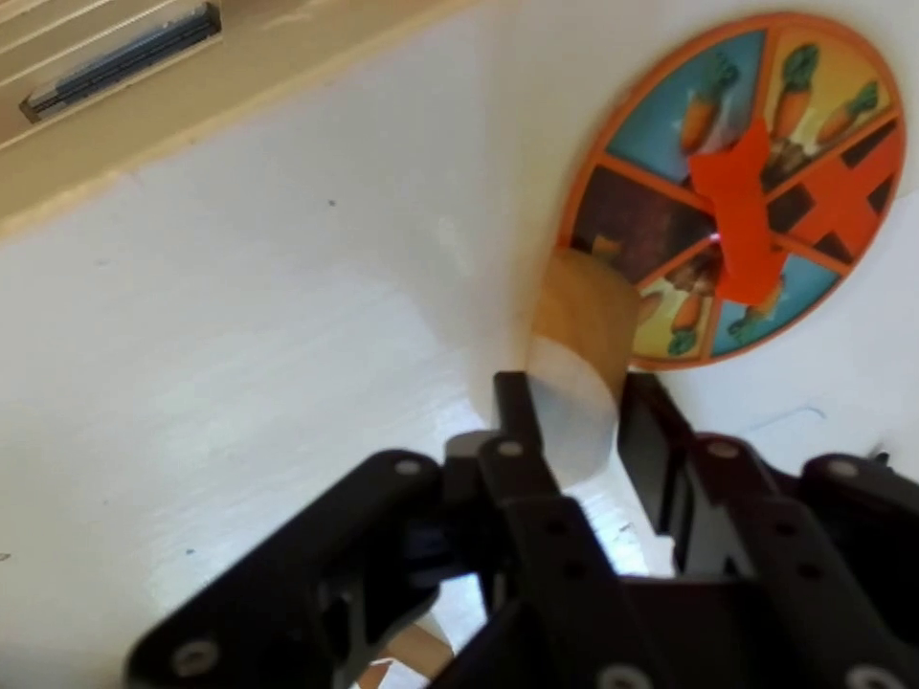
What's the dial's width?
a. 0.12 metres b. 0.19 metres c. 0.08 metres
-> c
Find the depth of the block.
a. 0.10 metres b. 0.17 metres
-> b
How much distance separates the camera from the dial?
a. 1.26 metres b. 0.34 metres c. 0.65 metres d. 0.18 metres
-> d
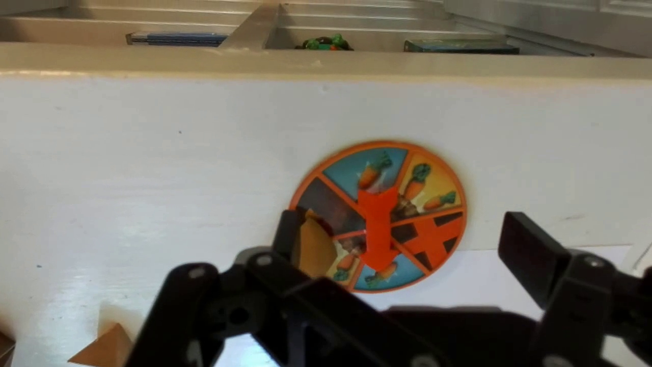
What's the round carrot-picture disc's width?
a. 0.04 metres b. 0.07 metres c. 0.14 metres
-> b
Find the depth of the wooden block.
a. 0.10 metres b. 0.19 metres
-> b
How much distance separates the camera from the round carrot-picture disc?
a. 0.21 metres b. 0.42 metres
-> a
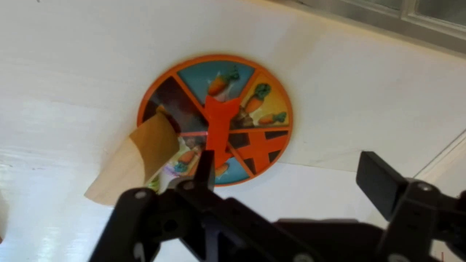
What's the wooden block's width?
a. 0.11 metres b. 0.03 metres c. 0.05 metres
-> b
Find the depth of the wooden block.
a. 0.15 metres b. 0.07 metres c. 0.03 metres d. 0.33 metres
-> a
